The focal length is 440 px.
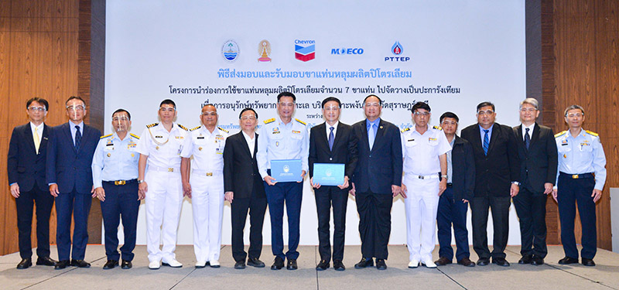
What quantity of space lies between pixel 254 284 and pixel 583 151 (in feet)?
12.1

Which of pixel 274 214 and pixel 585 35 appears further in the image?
pixel 585 35

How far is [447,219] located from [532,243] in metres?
1.10

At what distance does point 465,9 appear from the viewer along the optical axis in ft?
21.1

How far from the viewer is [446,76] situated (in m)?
6.40

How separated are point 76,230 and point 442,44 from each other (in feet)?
17.2

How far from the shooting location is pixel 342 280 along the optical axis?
153 inches

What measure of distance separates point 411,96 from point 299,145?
2.58 metres

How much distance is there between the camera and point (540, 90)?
6.11m

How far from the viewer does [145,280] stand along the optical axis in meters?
3.90

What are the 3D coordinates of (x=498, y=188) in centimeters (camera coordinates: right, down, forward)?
(197, 45, 461)

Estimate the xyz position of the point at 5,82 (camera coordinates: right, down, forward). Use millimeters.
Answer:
(-4157, -858, 6055)

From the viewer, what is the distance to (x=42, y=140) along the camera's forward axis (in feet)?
15.4

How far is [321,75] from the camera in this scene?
6.41m

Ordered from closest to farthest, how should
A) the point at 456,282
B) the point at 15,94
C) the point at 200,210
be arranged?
the point at 456,282 → the point at 200,210 → the point at 15,94

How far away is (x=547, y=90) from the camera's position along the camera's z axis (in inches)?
240

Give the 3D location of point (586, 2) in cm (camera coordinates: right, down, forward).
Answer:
(389, -200, 620)

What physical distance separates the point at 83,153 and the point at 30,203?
0.81 m

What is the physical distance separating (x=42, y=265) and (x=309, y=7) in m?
4.67

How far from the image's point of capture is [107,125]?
6.40 meters

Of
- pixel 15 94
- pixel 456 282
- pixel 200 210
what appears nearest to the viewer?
pixel 456 282

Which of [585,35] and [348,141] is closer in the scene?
[348,141]
